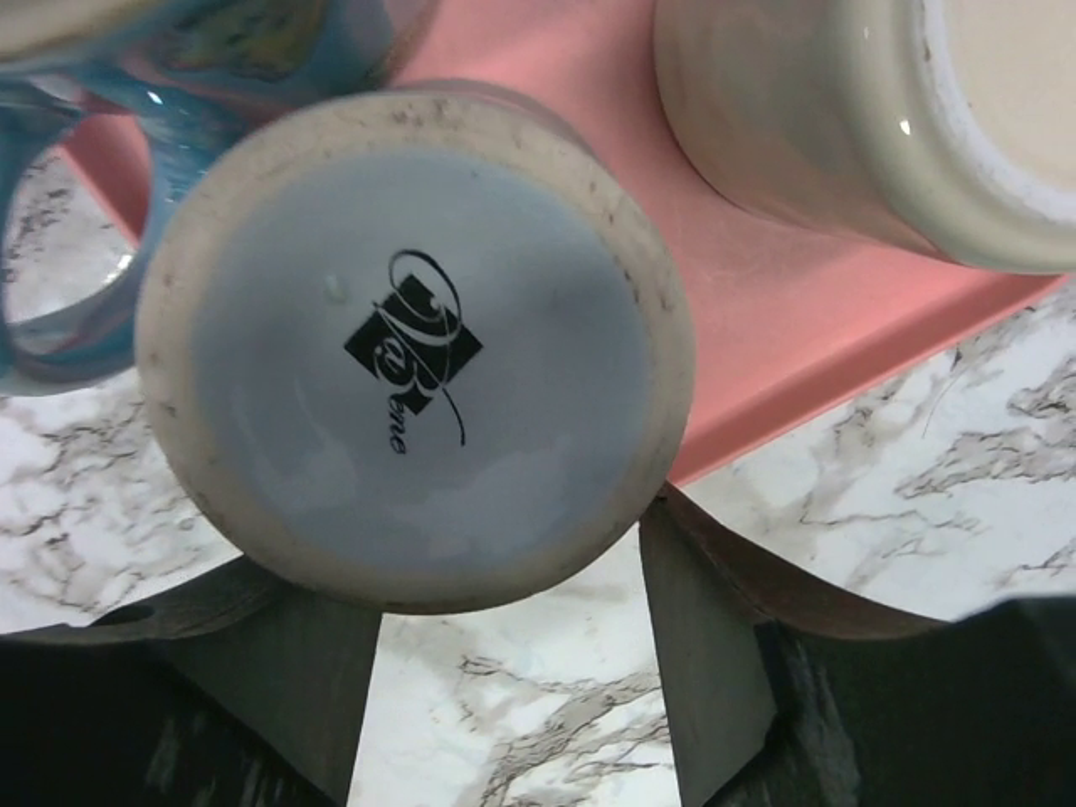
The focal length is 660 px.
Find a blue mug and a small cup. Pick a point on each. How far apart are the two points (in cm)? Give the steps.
Blue mug: at (204, 71), depth ≈ 7.0 cm
Small cup: at (416, 337), depth ≈ 7.8 cm
Offset in the image plane ≈ 3.5 cm
Depth offset = 7.8 − 7.0 = 0.8 cm
Straight-line distance = √(offset in the image plane² + depth offset²) = √(3.5² + 0.8²) = 3.6 cm
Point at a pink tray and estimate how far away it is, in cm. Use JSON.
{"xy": [809, 318], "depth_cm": 18.1}
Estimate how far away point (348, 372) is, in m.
0.079
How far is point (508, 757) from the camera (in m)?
0.237
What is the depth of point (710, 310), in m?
0.178
